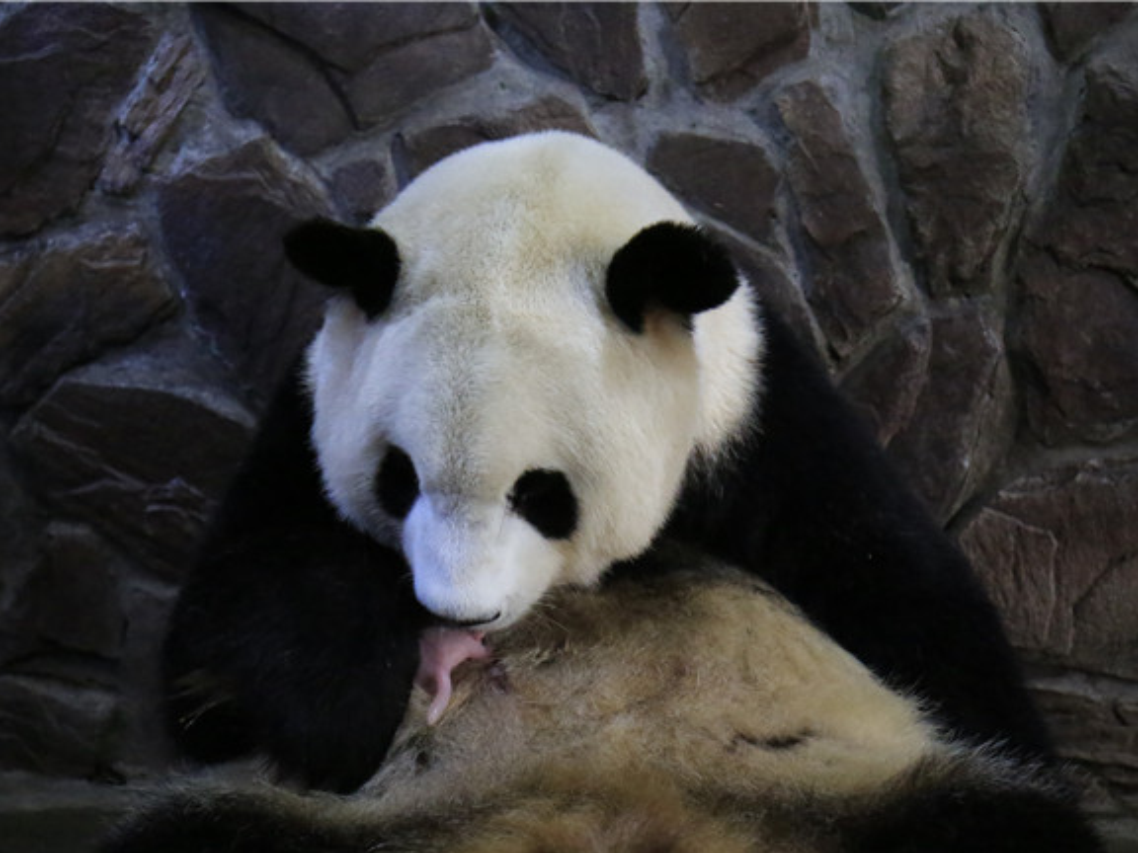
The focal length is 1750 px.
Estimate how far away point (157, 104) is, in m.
3.357
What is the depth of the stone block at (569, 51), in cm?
329.7
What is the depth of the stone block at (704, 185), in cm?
329.1
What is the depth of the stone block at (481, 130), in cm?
328.5
